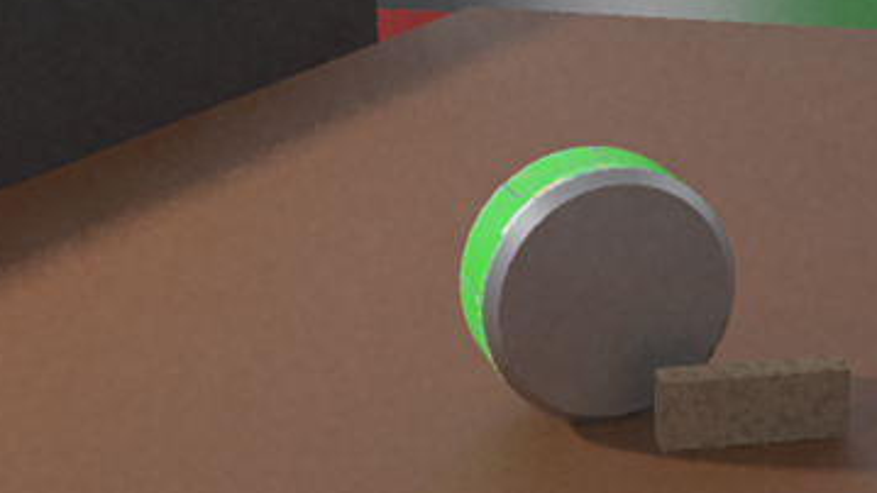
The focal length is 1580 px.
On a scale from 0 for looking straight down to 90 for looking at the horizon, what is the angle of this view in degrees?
71 degrees

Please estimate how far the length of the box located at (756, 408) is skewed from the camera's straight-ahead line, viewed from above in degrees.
87 degrees

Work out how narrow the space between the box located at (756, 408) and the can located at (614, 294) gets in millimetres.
12mm

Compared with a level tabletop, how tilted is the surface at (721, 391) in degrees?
89 degrees

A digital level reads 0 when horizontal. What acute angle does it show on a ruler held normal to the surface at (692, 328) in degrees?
0 degrees

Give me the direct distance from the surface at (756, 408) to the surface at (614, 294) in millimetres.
56mm

